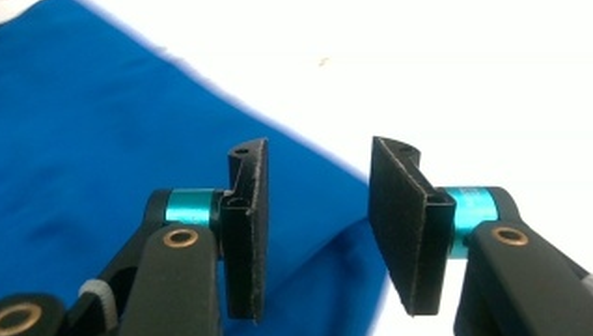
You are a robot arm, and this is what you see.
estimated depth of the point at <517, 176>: 212 millimeters
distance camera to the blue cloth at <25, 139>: 217 millimeters
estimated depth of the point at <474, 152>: 223 millimeters
